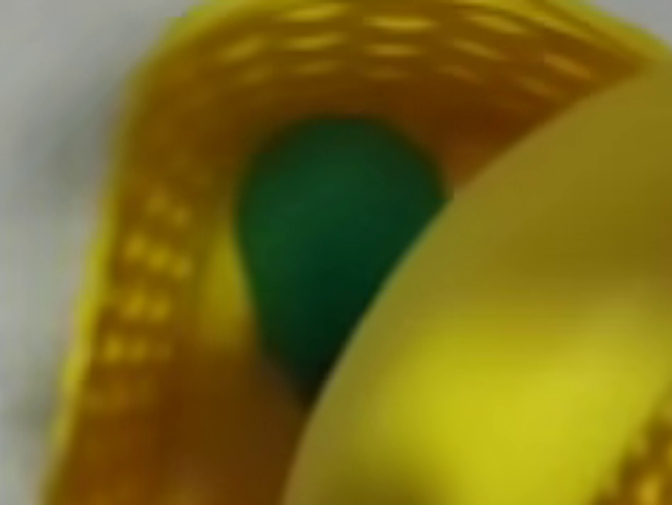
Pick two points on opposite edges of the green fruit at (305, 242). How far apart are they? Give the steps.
Real span ≈ 7.5 cm
Endpoints: (253, 320), (386, 122)
Span in the image = √((386 - 253)² + (320 - 122)²) = 239 px
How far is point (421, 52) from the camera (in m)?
0.29
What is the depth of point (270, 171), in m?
0.31
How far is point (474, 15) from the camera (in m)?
0.27
